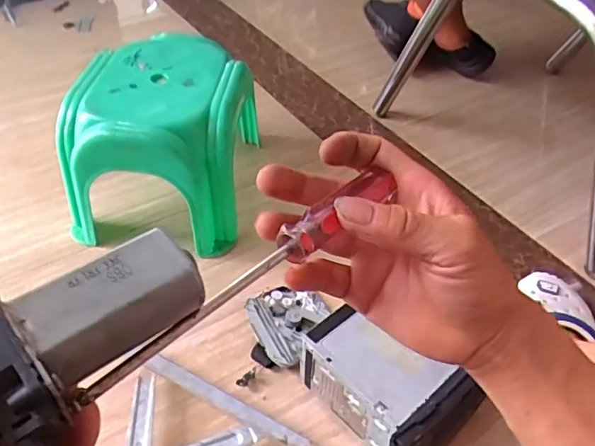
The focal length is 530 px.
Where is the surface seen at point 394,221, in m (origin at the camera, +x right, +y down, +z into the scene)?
(0.048, -0.001, 0.267)

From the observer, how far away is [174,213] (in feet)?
2.95

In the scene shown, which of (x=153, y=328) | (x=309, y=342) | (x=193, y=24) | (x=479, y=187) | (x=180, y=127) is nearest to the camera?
(x=153, y=328)

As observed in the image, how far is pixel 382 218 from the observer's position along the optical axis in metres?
0.27

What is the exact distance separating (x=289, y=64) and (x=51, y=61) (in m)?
0.52

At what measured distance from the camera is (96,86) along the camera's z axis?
2.570 ft

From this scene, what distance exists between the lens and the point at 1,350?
0.17m

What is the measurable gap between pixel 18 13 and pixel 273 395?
114.9cm

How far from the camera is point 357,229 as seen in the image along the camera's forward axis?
0.27 meters

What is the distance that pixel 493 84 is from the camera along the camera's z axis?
123.3cm

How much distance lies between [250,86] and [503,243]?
0.51 metres

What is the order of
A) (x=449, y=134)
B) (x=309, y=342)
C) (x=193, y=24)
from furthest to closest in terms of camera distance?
(x=193, y=24)
(x=449, y=134)
(x=309, y=342)

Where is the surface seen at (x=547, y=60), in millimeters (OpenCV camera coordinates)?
(737, -478, 1565)

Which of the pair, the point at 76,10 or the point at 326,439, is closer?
the point at 326,439

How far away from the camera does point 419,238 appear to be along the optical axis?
0.869 ft

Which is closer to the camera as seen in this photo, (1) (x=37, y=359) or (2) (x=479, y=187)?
(1) (x=37, y=359)

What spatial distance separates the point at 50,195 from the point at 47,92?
280 millimetres

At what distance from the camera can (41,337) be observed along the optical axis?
0.18m

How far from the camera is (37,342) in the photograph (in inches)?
7.07

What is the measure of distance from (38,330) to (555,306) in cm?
73.2

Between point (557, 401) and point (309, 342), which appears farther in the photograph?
point (309, 342)

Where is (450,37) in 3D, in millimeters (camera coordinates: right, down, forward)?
(334, -405, 1157)

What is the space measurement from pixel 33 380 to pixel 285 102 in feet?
3.24
